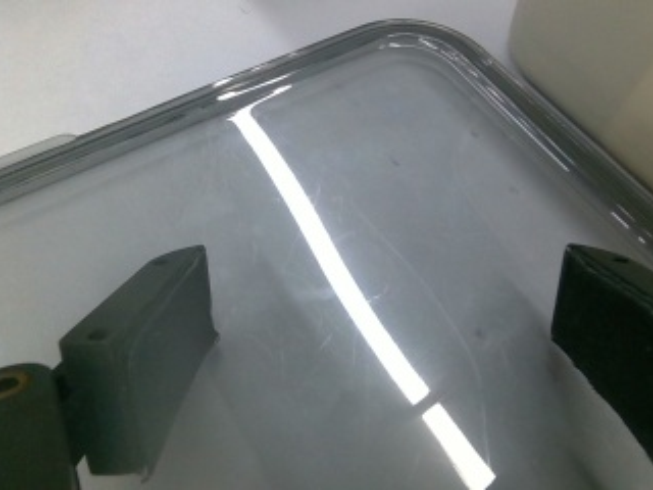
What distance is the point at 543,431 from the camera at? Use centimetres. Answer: 9
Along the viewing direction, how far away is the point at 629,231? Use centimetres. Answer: 12
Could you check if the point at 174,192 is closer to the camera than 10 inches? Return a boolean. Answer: True
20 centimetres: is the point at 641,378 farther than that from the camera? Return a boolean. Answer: False
